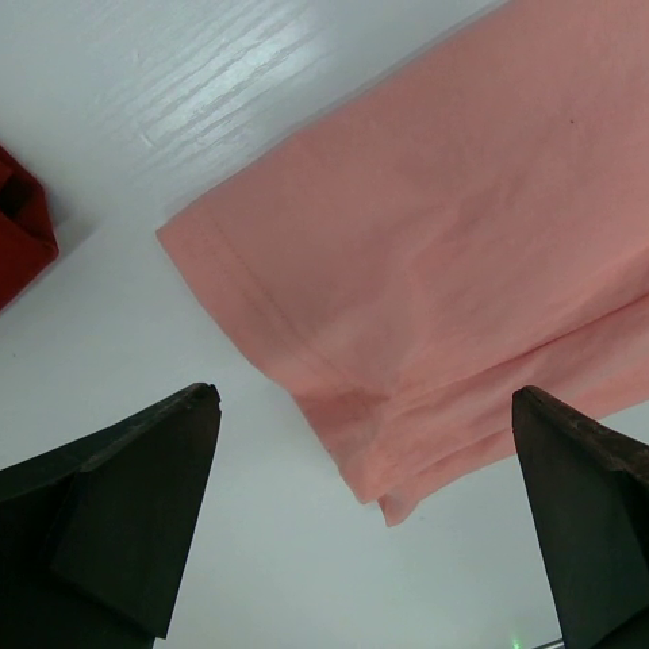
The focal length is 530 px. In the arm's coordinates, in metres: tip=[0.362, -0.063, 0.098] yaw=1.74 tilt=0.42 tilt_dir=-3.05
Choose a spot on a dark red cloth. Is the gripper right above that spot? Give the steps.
Dark red cloth: at (2, 239)
Where the gripper would land: (365, 298)
Offset right in the image ≈ -0.123 m
Offset up in the image ≈ 0.031 m
Image right, in the arm's axes = (cos(yaw), sin(yaw)) = (cos(1.74), sin(1.74)) = (-0.168, 0.986)
Image up, in the arm's axes = (-sin(yaw), cos(yaw)) = (-0.986, -0.168)
Move = offset right * image right + offset up * image up = -0.123 * (-0.168, 0.986) + 0.031 * (-0.986, -0.168) = (-0.010, -0.126) m
Target = tip + move = (0.362, -0.063) + (-0.010, -0.126) = (0.352, -0.189) m
Length of the move = sqrt((-0.010)^2 + (-0.126)^2) = 0.126 m
Lined up (within 0.02 m)? 0.126 >= 0.02, so no
